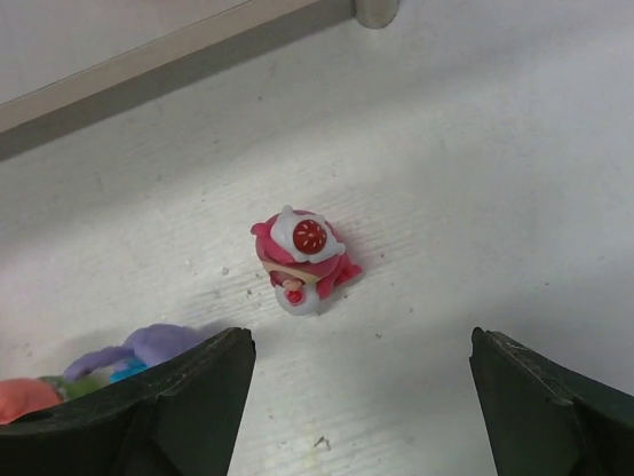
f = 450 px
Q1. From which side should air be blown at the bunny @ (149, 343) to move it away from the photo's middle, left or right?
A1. Right

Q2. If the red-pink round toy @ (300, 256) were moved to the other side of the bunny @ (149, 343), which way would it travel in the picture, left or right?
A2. Left

